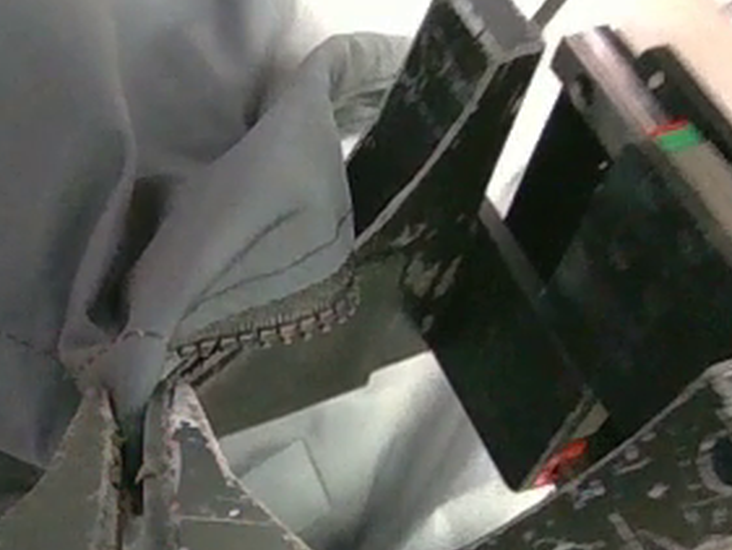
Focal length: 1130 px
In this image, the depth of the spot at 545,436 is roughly 9.0 in.
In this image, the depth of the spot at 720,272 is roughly 7.0 in.
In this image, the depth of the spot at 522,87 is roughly 8.0 in.
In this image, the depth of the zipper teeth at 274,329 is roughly 7.9 in.
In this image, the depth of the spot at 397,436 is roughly 16.7 in.
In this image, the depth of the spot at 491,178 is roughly 8.7 in.
